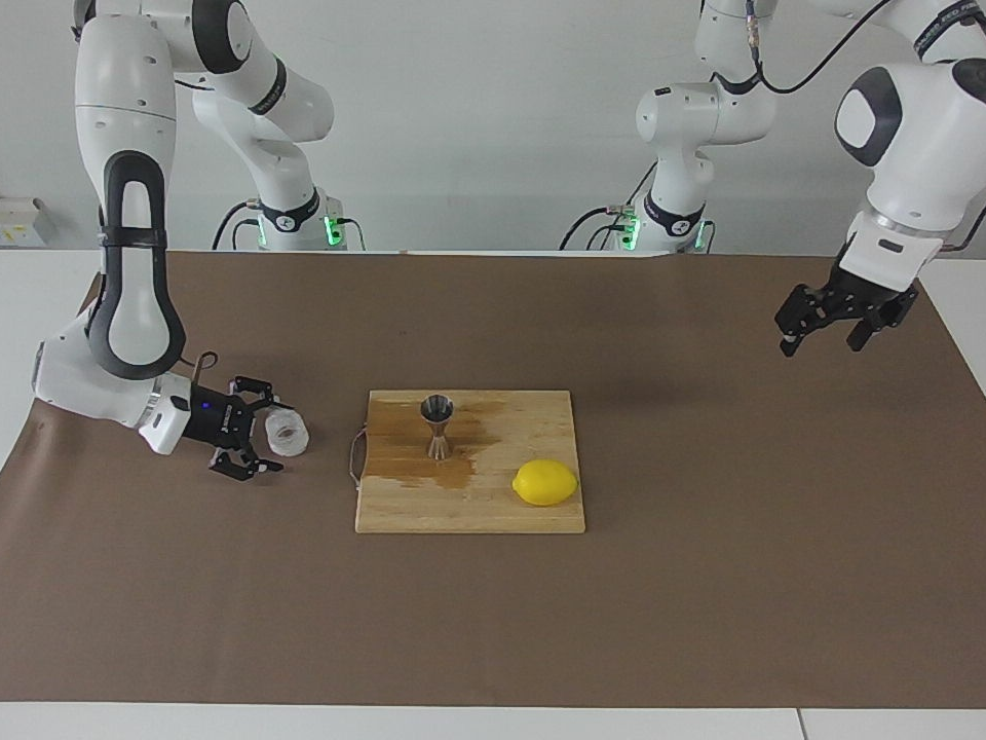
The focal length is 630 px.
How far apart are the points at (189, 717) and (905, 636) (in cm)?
92.7
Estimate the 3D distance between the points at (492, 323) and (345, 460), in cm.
36.8
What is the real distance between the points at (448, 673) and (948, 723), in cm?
62.2
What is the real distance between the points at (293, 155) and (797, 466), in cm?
104.9
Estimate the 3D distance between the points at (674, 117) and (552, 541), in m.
0.759
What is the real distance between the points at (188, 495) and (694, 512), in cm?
75.3
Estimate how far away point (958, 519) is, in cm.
93.8
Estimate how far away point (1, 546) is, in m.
0.888
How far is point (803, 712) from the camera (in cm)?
78.1
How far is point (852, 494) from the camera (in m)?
0.956
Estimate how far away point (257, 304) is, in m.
1.169
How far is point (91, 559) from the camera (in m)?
0.879
